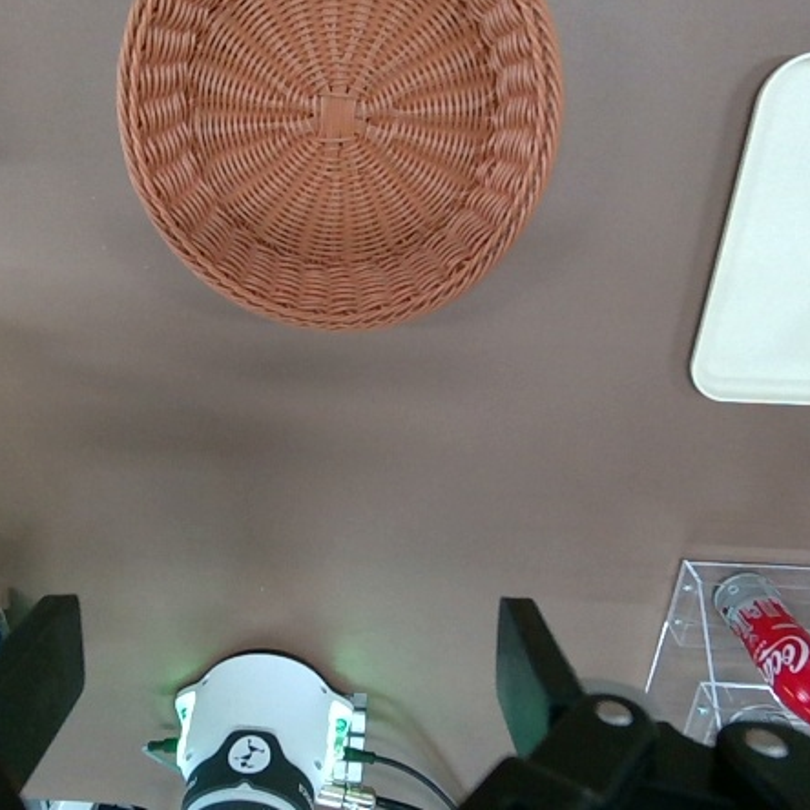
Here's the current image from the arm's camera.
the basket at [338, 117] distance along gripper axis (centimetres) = 37.7
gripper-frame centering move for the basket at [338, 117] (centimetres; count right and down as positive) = [0.8, -18.1]
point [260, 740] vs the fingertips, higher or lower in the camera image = lower
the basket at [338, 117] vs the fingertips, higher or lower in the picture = higher
